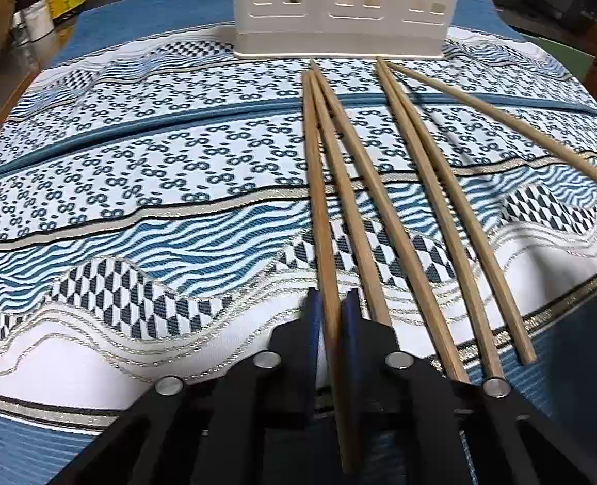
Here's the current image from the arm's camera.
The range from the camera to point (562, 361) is 4.3 inches.
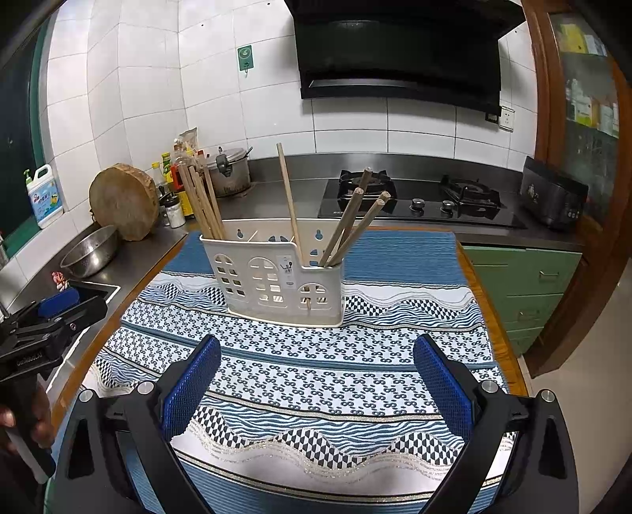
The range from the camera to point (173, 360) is 12.2 inches.
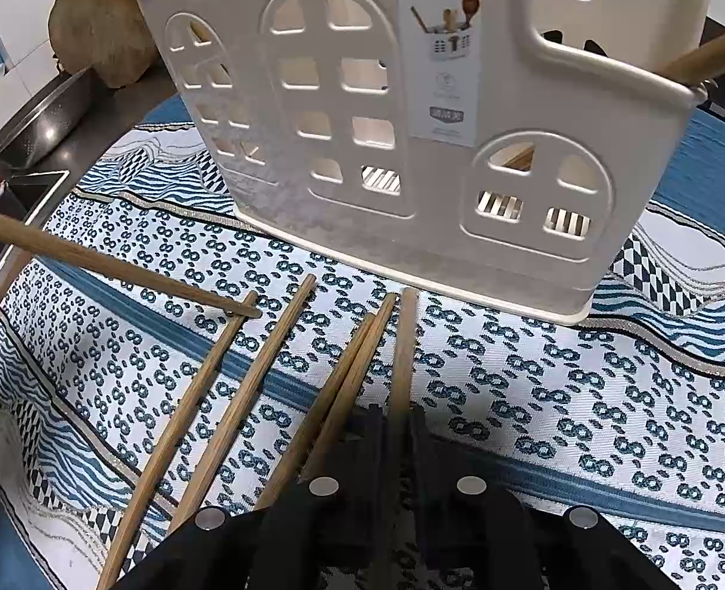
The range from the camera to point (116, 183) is 10.2 inches.
